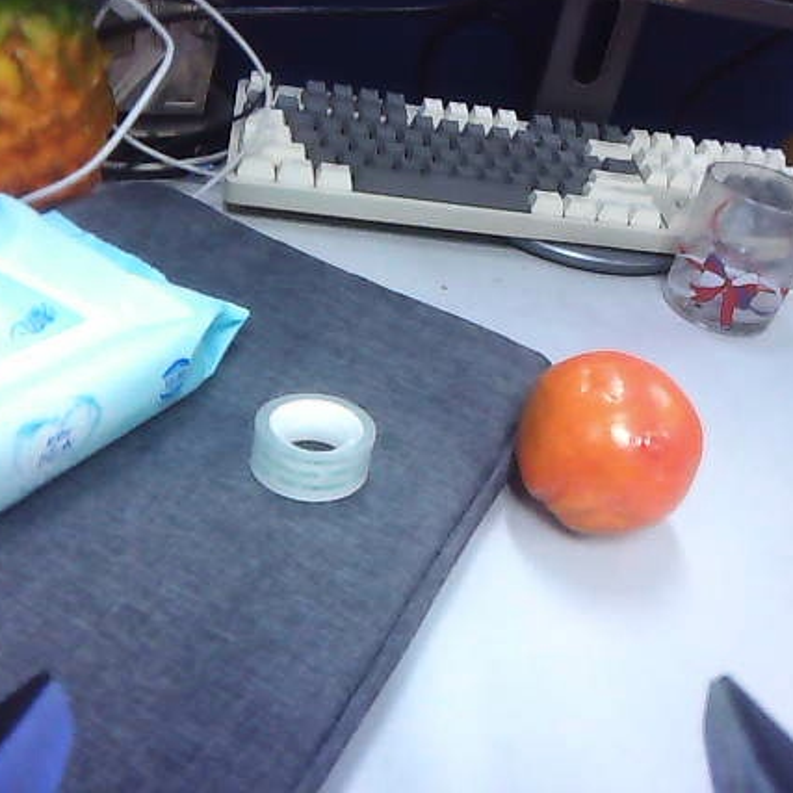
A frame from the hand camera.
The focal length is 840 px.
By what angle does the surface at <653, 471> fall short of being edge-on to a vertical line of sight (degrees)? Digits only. 27
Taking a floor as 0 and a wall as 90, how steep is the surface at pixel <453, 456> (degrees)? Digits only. 1
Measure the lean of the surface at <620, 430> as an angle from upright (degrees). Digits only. 54
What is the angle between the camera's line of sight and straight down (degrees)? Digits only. 53
